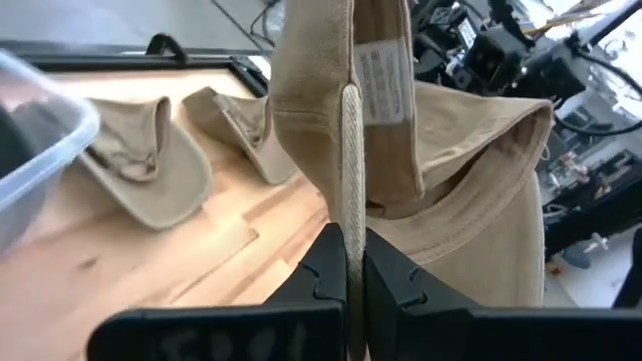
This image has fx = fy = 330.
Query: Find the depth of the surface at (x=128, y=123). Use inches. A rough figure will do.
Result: 18 inches
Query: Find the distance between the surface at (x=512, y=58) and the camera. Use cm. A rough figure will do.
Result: 35 centimetres
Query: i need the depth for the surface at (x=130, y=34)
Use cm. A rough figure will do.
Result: 211 centimetres
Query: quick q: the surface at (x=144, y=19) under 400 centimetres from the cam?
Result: Yes
